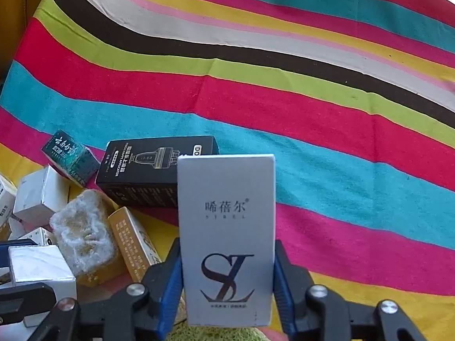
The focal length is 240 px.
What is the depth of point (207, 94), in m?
0.24
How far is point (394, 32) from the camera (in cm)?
30.3
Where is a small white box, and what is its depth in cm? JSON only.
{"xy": [225, 194], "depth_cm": 9.8}
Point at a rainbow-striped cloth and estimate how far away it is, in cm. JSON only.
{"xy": [396, 114], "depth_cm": 21.9}
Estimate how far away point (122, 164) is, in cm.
15.6
